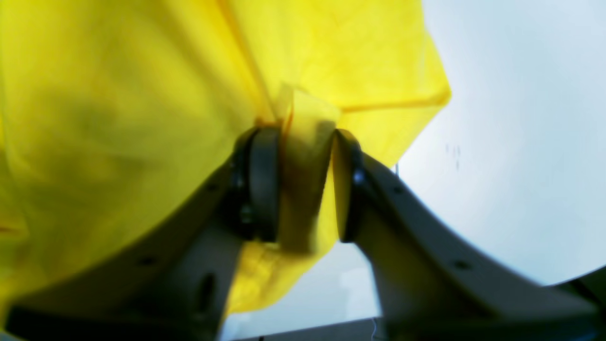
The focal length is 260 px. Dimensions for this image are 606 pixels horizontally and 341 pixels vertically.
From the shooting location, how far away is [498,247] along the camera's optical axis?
176 millimetres

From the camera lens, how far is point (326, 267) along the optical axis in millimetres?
172

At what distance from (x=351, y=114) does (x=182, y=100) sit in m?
0.077

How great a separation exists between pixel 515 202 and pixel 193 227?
0.626 ft

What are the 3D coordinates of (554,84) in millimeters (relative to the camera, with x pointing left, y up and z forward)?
(-138, 47, 141)

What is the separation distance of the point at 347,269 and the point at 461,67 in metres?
0.137

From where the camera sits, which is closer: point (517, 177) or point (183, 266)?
point (183, 266)

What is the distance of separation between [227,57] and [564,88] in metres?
0.180

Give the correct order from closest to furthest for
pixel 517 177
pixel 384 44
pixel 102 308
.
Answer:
pixel 102 308, pixel 384 44, pixel 517 177

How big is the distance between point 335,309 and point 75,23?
21.2 centimetres

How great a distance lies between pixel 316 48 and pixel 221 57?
1.59 inches

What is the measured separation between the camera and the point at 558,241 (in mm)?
178

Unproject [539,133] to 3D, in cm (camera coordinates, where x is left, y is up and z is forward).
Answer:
(-13.8, 2.2, 15.0)

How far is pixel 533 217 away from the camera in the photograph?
17.0cm

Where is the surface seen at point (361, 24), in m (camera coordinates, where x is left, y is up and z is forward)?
(-0.025, 0.063, 0.111)

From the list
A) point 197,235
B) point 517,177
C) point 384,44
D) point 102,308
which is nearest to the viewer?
point 102,308

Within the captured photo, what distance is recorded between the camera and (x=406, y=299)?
67 millimetres

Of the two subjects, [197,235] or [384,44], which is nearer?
[197,235]

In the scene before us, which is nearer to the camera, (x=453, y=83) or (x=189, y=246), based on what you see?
(x=189, y=246)

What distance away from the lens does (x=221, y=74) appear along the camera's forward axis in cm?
11.1

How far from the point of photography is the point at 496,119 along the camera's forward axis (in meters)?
0.145

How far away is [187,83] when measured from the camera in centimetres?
11.1

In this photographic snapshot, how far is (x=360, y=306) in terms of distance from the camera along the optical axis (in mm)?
186
